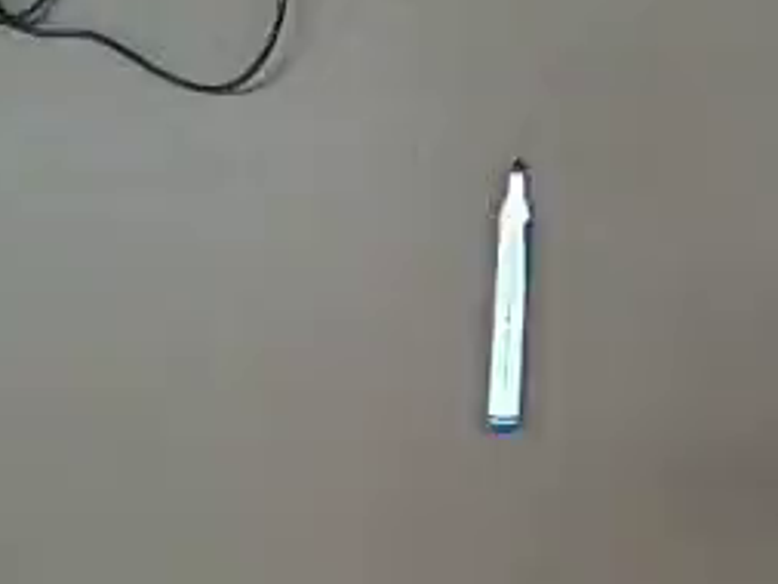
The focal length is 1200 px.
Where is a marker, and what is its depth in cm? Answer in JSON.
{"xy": [508, 296], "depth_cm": 60.4}
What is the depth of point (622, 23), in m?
0.59
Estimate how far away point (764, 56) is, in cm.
59.1
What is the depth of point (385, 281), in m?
0.61
